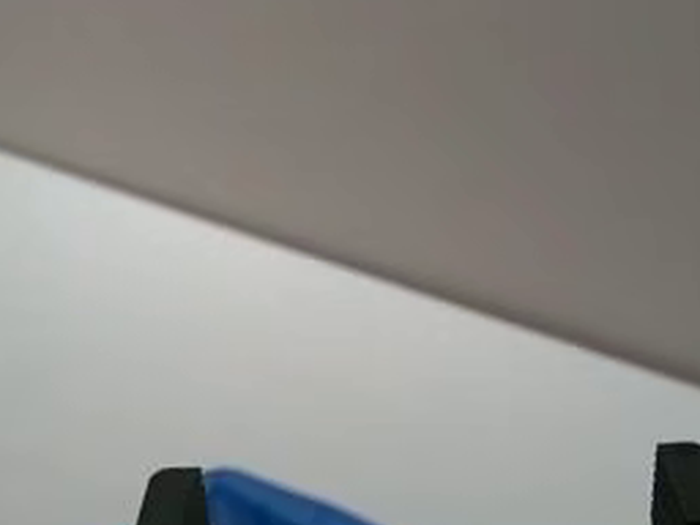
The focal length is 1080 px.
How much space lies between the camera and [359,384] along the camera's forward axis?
1.863 feet

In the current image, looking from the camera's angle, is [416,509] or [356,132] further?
[356,132]

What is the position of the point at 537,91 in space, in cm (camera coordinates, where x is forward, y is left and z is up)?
(53.2, -9.4, 8.6)

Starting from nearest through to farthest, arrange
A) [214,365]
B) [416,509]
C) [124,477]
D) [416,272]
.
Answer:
[416,509]
[124,477]
[214,365]
[416,272]

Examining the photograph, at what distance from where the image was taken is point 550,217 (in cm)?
56.4

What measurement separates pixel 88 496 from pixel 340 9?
0.28 metres

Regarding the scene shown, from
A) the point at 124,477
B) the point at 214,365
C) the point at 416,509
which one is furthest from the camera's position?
the point at 214,365

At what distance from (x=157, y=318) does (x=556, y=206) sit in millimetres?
242

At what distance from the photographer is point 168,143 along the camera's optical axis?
2.411 ft

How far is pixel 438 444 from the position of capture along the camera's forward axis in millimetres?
524

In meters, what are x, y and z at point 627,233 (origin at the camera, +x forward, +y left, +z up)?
(0.538, -0.140, 0.015)

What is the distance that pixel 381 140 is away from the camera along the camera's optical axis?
0.61m

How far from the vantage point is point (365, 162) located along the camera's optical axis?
2.071 ft

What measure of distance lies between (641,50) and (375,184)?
0.649 ft

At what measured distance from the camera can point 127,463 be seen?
0.54m

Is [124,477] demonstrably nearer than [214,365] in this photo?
Yes

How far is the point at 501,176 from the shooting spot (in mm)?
572

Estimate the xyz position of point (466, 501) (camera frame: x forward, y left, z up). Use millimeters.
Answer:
(491, -53, -108)

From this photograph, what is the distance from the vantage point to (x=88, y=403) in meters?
0.58

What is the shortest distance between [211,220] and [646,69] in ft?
1.14

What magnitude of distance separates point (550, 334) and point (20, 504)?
288 mm

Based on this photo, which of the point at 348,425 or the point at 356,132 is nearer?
the point at 348,425

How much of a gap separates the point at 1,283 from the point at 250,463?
0.25 m
